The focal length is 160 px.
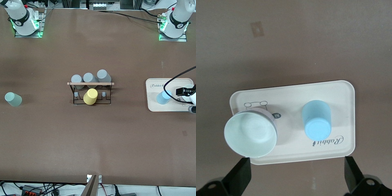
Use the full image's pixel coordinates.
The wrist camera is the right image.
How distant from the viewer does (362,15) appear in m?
0.32

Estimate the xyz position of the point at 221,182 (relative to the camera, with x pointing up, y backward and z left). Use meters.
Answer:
(-0.059, -0.113, 0.050)

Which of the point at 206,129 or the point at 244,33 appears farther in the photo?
the point at 206,129

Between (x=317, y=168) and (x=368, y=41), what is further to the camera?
(x=317, y=168)

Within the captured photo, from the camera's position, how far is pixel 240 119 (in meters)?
0.39

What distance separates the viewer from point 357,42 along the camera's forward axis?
0.34 metres

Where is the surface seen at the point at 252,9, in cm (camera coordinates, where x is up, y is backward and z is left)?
(18.4, -33.7, 8.5)

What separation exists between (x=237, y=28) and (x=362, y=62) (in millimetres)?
289

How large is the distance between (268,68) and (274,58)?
28 mm

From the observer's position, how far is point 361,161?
1.455 ft

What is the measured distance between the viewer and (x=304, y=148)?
43.9cm

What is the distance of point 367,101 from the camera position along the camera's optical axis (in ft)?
1.26

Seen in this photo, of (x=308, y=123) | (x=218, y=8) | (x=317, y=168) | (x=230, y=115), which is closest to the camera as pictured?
(x=308, y=123)

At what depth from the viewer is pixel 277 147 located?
444 mm

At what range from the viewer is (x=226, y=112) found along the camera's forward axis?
0.42 m

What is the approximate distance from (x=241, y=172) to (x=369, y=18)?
1.186ft

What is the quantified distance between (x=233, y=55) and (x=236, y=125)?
6.51 inches
